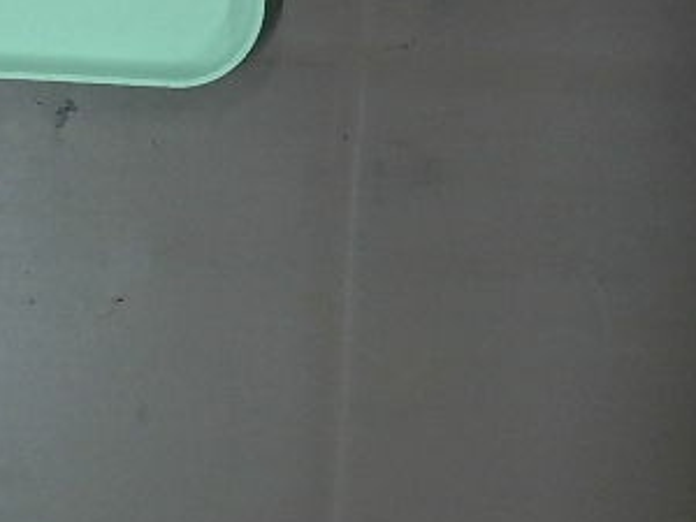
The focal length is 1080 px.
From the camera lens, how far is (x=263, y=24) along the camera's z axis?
425 millimetres

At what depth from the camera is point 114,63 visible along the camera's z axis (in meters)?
0.424

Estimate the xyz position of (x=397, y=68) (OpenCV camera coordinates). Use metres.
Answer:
(0.020, -0.078, 0.433)

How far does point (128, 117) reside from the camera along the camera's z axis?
43.1 cm

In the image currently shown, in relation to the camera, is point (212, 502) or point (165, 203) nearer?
point (165, 203)

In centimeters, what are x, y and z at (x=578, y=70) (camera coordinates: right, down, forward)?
(9.3, -7.7, 43.8)

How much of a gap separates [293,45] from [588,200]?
0.451ft

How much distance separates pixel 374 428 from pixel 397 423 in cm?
1.0

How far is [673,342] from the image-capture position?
18.49 inches

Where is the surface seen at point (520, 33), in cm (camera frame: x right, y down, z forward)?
(6.9, -9.2, 43.3)

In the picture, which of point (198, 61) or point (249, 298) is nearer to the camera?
point (198, 61)

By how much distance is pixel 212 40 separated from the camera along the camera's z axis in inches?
16.69

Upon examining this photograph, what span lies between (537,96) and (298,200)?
0.348ft

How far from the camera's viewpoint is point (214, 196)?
0.441 metres

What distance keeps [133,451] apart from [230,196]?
0.120 meters

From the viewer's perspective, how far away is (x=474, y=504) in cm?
48.2

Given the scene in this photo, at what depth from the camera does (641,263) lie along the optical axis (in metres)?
0.460

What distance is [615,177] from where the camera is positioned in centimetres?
45.0

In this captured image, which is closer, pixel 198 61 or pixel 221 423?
pixel 198 61

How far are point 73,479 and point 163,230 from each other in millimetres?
117

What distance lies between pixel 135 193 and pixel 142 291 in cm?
4.2
